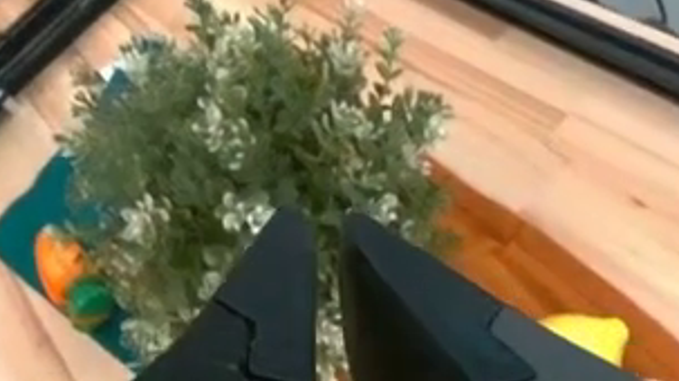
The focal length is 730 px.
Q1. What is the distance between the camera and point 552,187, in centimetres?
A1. 45.2 cm

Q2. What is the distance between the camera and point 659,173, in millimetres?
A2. 436 mm

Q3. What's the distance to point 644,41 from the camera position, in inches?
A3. 18.2 in

